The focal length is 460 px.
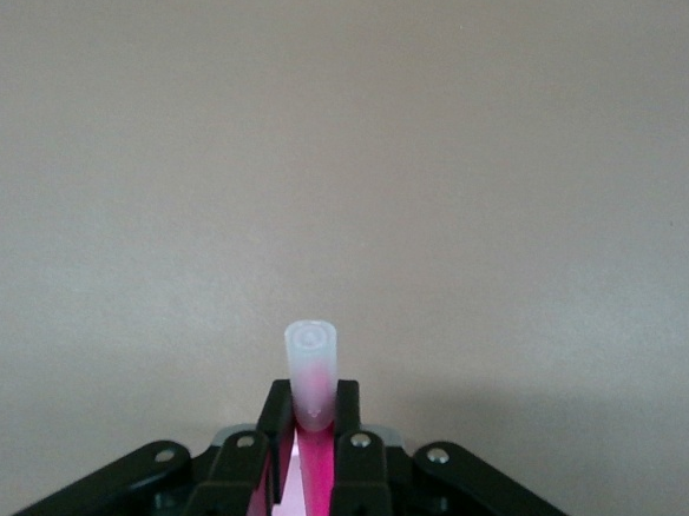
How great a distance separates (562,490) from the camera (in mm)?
303

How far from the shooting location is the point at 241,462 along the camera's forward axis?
0.11 metres

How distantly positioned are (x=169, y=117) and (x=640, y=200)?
36.8 centimetres

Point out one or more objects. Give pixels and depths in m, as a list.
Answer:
- pink marker (312, 374): 0.141 m

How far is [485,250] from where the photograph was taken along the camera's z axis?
1.102 feet

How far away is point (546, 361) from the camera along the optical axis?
32.0cm

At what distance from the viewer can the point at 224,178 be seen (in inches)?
13.61

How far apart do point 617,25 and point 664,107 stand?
81 millimetres

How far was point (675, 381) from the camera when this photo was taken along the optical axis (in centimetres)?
31.8

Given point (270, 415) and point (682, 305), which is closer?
point (270, 415)

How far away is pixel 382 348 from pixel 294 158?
0.514ft

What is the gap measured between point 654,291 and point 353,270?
22.0cm

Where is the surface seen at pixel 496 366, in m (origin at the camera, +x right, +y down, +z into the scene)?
(0.106, 0.076, 0.319)

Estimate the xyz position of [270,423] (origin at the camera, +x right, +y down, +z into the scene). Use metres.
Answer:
(-0.021, 0.048, 0.132)

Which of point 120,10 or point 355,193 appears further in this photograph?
point 120,10

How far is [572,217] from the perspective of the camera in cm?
34.2

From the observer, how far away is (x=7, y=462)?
0.996ft

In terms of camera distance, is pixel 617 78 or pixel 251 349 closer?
pixel 251 349
